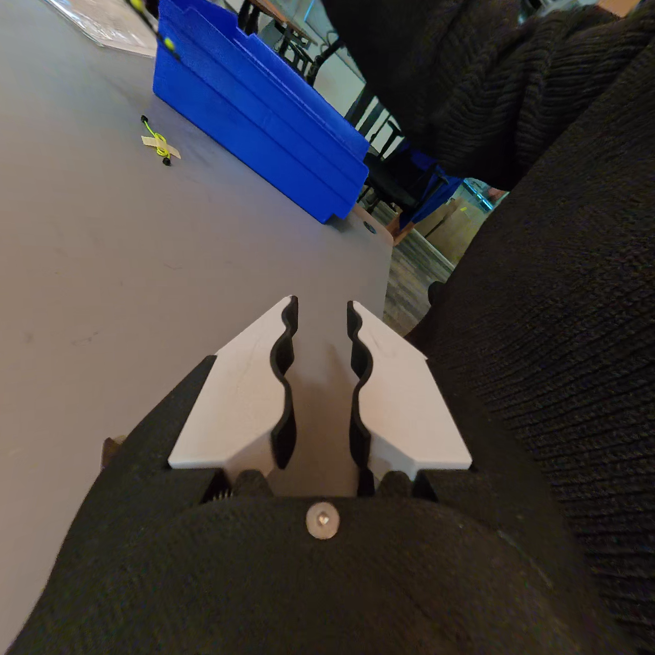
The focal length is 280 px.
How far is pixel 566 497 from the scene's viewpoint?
0.129 m

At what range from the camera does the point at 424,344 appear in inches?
10.74

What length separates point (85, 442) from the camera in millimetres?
127

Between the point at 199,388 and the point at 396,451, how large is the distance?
5.7 cm

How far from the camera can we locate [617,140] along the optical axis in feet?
0.578

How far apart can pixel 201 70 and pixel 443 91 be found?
273 millimetres

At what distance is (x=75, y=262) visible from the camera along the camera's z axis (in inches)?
6.77

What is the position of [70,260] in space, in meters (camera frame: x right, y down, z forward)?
(-0.155, -0.040, 0.171)

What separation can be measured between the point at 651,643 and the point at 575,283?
14.8 cm

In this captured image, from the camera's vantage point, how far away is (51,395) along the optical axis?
130 mm

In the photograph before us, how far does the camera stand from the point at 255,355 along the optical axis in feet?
0.311

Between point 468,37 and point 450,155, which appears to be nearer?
point 468,37

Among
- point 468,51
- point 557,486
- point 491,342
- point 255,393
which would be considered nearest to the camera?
point 255,393

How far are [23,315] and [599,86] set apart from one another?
41.8 centimetres

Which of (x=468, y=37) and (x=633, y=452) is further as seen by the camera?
(x=468, y=37)

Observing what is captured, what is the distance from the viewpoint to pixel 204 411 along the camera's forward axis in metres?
0.075

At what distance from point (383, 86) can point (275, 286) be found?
0.260m

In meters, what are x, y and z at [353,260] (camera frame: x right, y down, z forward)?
(0.040, -0.100, 0.427)

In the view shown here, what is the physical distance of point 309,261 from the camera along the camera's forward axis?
0.344 metres

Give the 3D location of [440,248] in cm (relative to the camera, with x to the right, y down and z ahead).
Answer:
(171.7, -118.9, 425.5)

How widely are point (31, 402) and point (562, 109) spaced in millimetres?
423

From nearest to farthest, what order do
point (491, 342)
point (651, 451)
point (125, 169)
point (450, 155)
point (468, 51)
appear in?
point (651, 451), point (491, 342), point (125, 169), point (468, 51), point (450, 155)

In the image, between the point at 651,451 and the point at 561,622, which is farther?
the point at 651,451
